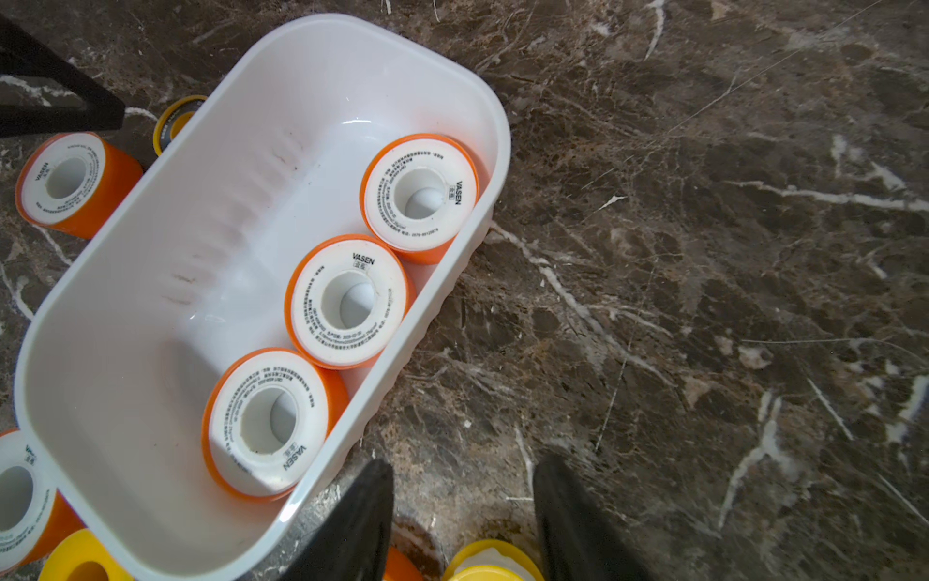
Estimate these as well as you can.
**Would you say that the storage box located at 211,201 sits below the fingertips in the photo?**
No.

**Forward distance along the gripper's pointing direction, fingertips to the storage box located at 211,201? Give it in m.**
0.135 metres.

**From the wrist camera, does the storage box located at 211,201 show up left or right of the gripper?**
Left.

